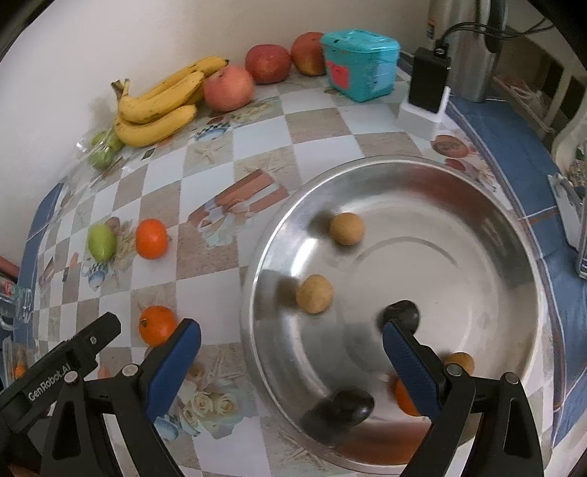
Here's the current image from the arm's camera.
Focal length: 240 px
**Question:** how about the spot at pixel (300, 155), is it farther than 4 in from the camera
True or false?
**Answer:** True.

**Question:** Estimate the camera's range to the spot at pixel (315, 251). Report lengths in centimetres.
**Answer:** 18.1

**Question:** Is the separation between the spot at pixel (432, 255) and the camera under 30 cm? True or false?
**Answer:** True.

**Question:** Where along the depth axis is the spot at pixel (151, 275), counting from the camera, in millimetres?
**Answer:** 205

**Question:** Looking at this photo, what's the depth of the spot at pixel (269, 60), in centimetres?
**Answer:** 27.3

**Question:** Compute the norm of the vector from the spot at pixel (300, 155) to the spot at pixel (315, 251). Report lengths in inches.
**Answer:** 4.2

